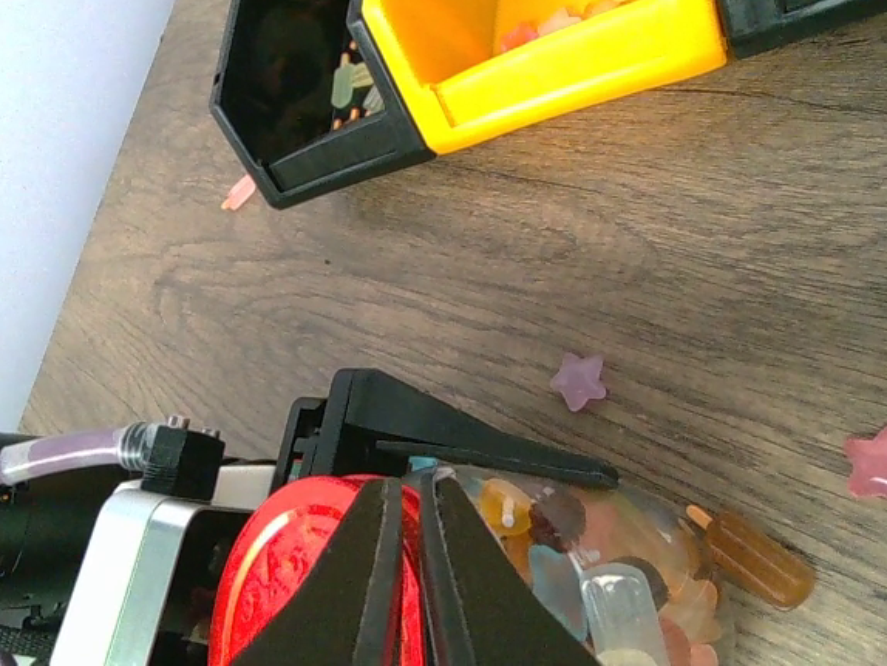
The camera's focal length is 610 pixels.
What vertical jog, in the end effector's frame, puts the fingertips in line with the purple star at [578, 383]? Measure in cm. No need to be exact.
down by 5 cm
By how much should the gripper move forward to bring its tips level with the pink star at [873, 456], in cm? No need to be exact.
6 cm
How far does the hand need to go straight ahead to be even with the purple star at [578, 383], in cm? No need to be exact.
12 cm
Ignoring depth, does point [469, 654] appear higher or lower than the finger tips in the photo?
lower
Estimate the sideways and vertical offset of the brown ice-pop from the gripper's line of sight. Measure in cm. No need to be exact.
right by 10 cm / down by 7 cm
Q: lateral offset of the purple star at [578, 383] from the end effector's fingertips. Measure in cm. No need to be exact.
right by 6 cm
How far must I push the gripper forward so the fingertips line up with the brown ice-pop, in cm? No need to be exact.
5 cm
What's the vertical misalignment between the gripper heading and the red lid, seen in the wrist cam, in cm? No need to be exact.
down by 2 cm
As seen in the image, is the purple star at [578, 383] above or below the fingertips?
above
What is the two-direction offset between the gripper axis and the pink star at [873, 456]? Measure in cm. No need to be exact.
right by 13 cm / down by 4 cm
